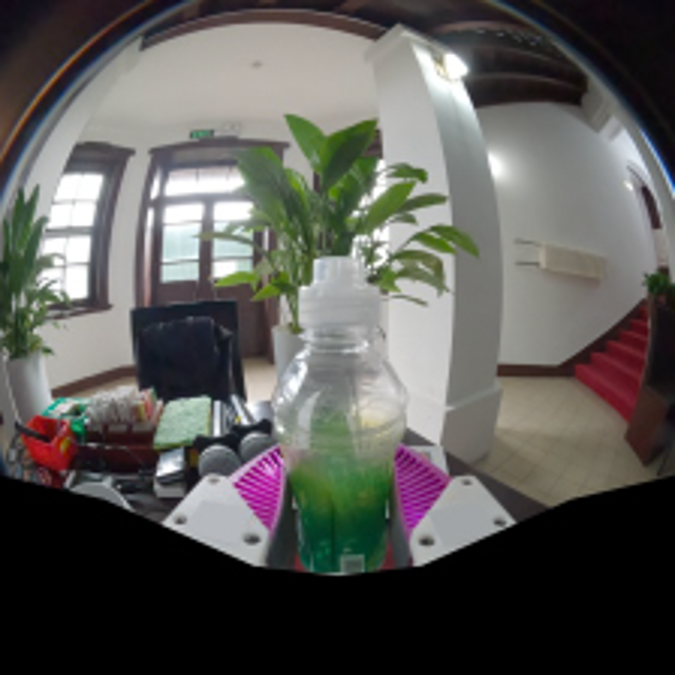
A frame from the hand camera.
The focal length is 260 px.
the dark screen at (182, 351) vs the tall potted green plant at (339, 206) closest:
The tall potted green plant
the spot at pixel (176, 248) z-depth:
291 cm
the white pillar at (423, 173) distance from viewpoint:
45 cm
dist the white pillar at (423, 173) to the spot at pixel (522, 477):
136 cm
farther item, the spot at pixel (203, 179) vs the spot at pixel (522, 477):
The spot at pixel (203, 179)
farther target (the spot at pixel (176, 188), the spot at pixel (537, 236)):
The spot at pixel (176, 188)
